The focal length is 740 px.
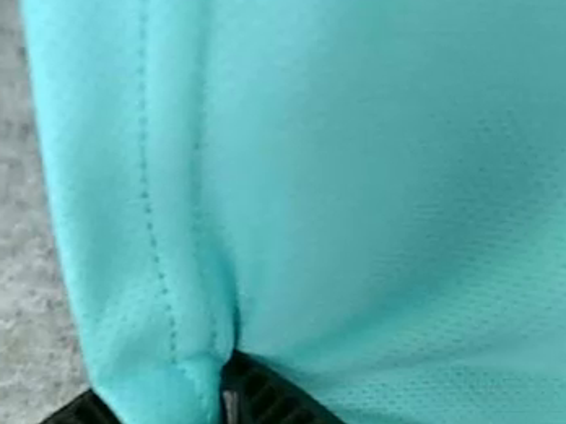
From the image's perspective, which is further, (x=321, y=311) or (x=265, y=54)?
(x=321, y=311)

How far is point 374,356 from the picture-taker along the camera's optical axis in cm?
11.7

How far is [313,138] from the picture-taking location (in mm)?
98

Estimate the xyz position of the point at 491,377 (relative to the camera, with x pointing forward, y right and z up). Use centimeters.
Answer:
(11.9, 3.3, -2.6)

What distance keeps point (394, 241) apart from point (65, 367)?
0.164 ft

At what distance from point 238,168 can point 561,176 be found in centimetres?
4.3

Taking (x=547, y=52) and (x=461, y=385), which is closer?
(x=547, y=52)

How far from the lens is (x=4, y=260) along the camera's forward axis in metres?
0.09

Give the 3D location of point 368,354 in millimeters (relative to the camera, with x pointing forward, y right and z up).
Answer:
(117, 13, -22)

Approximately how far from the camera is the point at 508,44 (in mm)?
95

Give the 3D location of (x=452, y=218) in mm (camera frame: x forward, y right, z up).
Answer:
(106, 24, -1)

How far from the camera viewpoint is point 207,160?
0.317ft

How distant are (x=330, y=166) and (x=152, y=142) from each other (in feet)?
0.08

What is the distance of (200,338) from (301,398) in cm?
1.7

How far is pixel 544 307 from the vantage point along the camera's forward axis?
0.11 m

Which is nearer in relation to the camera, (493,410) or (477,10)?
(477,10)

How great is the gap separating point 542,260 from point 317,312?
32 millimetres

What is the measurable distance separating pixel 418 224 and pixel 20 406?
64mm

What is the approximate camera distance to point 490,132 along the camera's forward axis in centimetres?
10.1

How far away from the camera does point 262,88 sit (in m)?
0.09

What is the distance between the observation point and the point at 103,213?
92 mm
